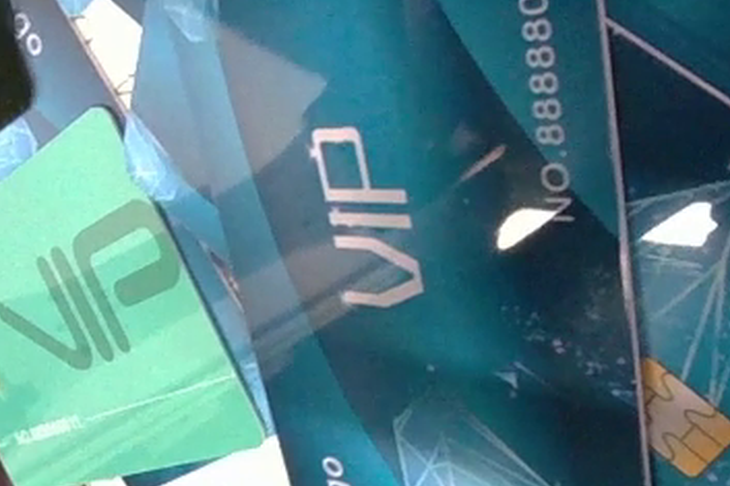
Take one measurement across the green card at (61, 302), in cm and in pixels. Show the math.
Physical span ≈ 5.3 cm
Edges: (2, 182), (144, 469)
Apparent span = √((144 − 2)² + (469 − 182)²) = 320 px
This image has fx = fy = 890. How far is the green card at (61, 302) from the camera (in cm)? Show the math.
Distance = focal length × physical span ÷ apparent span = 890 × 5.3 ÷ 320 = 14.7 cm
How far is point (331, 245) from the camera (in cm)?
10.2
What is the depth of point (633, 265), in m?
0.081
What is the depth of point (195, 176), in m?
0.114
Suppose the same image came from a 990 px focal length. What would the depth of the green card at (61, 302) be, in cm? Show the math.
Distance = focal length × physical span ÷ apparent span = 990 × 5.3 ÷ 320 = 16.4 cm
